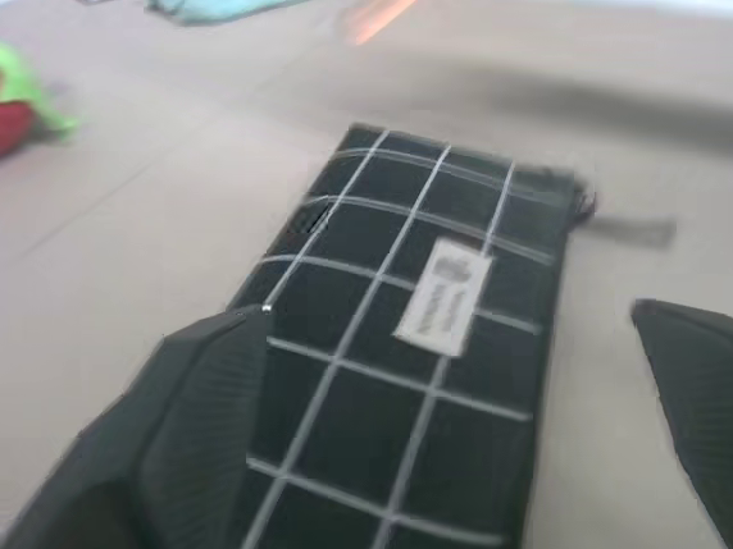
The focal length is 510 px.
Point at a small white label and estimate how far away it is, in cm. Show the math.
Pixel: (442, 288)
Endpoints: (417, 284), (474, 310)
Apparent size = √((474 − 417)² + (310 − 284)²) = 63 px
Real size ≈ 2.4 cm
Depth = focal length × real size / apparent size = 510 × 2.4 / 63 = 19.4 cm
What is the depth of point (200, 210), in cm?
26.4
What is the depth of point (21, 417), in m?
0.176
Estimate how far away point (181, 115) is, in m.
0.344
